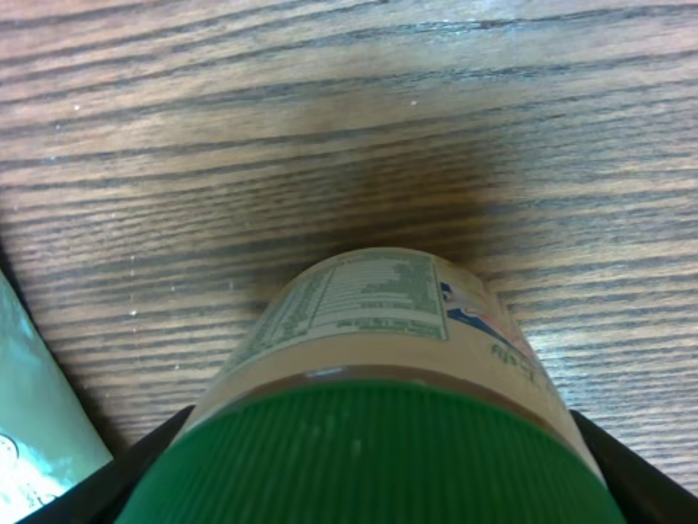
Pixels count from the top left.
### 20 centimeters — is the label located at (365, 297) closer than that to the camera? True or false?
True

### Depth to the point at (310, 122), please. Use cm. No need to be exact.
11

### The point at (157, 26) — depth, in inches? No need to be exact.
4

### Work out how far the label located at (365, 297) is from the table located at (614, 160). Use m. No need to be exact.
0.07

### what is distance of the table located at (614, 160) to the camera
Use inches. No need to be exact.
4

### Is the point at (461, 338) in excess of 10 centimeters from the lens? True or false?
False

